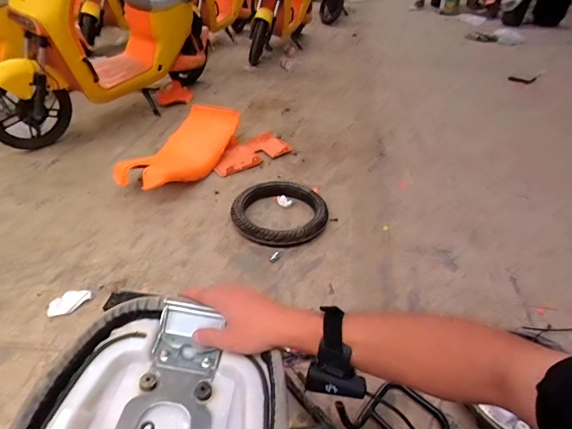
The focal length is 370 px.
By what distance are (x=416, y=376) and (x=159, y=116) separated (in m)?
2.165

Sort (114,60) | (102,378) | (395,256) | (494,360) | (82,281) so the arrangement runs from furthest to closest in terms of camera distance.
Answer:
(114,60)
(395,256)
(82,281)
(102,378)
(494,360)

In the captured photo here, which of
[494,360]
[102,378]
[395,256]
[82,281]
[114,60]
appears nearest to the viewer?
[494,360]

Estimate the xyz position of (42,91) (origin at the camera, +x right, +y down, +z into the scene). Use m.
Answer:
(-1.120, -0.569, 1.671)

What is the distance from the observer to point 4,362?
3.037 ft

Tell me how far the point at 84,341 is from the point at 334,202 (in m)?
1.306

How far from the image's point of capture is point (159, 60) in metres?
2.201

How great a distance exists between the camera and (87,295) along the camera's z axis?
1.096m

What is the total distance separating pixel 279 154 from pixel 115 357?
1.468 meters

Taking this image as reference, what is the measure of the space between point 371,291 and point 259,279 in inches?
14.16

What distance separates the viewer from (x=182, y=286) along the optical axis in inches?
45.28

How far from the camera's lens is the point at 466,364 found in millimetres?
339

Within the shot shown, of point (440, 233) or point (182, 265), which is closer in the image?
point (182, 265)

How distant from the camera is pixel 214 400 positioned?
17.29 inches

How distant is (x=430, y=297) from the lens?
1162 mm

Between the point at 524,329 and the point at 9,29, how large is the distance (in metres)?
2.679

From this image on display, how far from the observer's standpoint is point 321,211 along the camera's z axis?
4.615 ft

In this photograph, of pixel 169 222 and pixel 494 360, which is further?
pixel 169 222

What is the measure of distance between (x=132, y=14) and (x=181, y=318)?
212.1 cm

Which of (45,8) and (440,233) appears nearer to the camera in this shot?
(440,233)

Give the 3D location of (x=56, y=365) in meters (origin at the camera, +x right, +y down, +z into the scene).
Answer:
(-0.256, 0.168, 0.405)

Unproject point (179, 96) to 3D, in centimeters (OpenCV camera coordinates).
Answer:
(-72.1, -80.2, 246.9)

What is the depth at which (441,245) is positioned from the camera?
1346mm
